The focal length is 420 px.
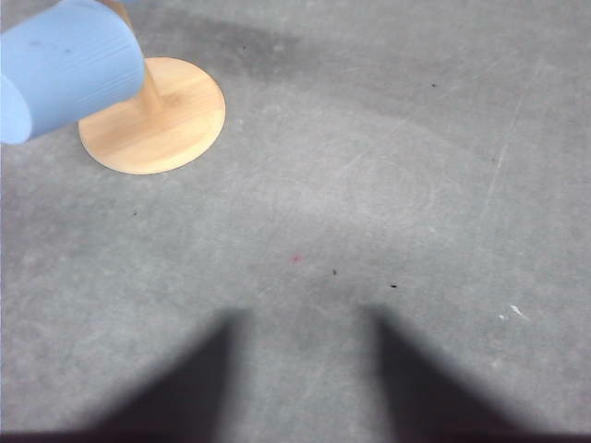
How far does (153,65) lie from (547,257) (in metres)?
0.446

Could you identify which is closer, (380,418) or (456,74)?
(380,418)

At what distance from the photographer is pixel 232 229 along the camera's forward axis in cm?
39.0

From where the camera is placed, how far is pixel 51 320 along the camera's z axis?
0.349 meters

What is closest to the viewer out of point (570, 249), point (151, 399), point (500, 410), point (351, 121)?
point (151, 399)

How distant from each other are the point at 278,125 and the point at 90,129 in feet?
0.627

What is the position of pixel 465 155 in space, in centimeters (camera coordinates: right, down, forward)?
(16.7, -6.7, 43.1)

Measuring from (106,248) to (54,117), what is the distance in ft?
0.459

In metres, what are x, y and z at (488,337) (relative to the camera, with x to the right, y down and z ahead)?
(0.153, 0.097, 0.347)

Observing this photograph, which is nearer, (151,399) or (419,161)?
(151,399)

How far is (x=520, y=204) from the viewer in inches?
15.94

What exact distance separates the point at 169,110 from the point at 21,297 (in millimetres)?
222

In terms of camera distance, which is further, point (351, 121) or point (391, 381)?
point (351, 121)

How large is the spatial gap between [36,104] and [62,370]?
20.5 centimetres

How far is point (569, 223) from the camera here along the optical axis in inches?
15.58

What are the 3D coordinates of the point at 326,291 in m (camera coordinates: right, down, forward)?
(0.020, 0.062, 0.364)

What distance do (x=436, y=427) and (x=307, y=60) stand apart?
18.77 inches

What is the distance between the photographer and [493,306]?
1.178 feet

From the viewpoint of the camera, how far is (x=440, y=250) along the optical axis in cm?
38.2

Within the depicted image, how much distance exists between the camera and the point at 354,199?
1.331 feet

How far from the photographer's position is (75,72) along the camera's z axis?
0.915ft

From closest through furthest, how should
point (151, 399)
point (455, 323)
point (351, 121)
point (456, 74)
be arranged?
point (151, 399)
point (455, 323)
point (351, 121)
point (456, 74)

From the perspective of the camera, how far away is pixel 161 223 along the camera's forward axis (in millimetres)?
391
